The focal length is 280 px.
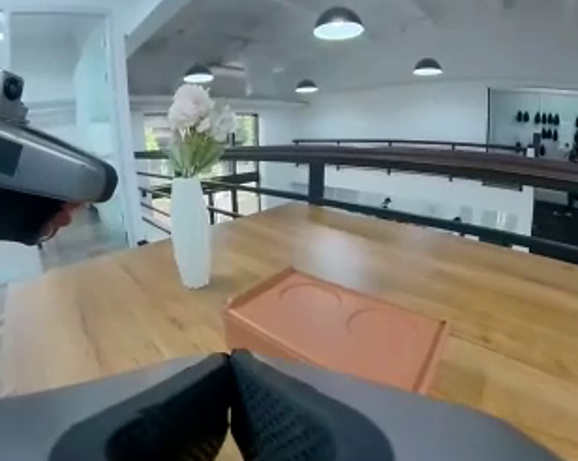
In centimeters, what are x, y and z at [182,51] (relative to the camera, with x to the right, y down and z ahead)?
(-201.9, -364.6, 481.2)

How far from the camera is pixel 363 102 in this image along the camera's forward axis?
20.439ft

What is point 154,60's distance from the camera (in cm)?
466.8

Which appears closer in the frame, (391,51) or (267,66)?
(391,51)

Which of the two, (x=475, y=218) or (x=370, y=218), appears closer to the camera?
(x=370, y=218)

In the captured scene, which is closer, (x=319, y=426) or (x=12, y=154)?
(x=319, y=426)

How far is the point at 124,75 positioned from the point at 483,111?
6204mm

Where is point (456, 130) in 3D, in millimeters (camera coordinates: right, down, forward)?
(3504, -1975, 5422)

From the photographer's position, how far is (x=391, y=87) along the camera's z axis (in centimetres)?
579.5

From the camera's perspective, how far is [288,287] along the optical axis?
41.5cm

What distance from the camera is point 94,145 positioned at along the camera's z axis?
2835 mm

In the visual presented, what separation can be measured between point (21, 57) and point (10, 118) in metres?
3.487

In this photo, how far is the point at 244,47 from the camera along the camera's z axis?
5.390 metres

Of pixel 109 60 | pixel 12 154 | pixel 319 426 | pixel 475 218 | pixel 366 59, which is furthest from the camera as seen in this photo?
pixel 366 59

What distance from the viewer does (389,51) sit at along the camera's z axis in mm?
5249

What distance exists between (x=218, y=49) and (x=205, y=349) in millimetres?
6458

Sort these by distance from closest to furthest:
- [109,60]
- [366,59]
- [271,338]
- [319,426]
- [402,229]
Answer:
[319,426] → [271,338] → [402,229] → [109,60] → [366,59]

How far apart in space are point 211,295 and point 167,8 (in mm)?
2529

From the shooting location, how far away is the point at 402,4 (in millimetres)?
4033

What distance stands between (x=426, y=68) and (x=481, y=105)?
131.5 cm

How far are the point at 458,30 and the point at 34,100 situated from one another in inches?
272.07

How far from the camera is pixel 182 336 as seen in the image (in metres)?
0.413

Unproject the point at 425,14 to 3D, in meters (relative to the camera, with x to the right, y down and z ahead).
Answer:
(2.635, -3.798, 4.257)
